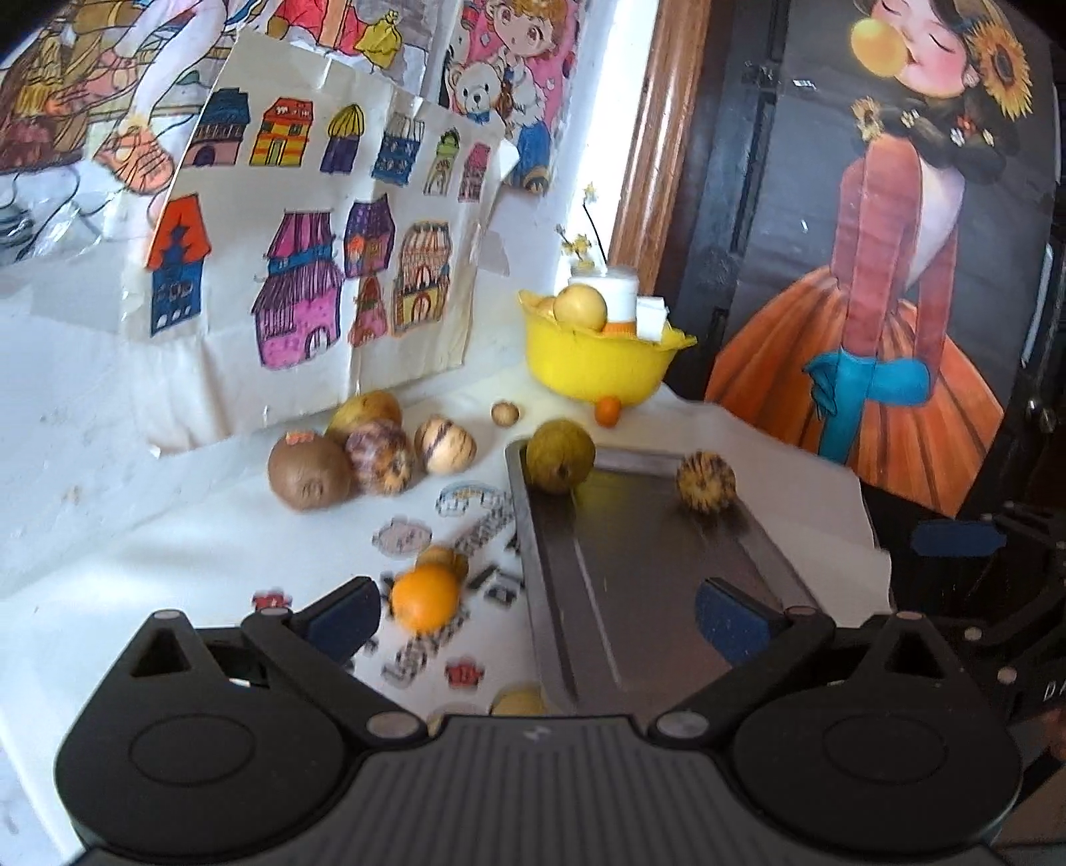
<question>Which way, left or right in the camera's view, would the kiwi move if kicked on the side turned toward the tiny orange seen at (608,410)?</question>
<answer>Left</answer>
<question>Suppose the kiwi gets bumped leftward in the photo. Does that move it toward the centre?</question>
<answer>No</answer>
<question>Measuring sideways from the striped round fruit seen at (705,481), which edge of the frame, left or right, could a ruler reach only in the longest distance?</question>
<answer>Left</answer>
<question>Suppose a toy car drives from the striped round fruit seen at (705,481) straight to the photo's left side. Does it have to cross the middle of the photo?</question>
<answer>Yes</answer>
<question>If the camera's view of one object were obstructed by the other after lining them up, which would be getting obstructed, the tiny orange seen at (608,410) or the green pear?</question>
<answer>The tiny orange</answer>
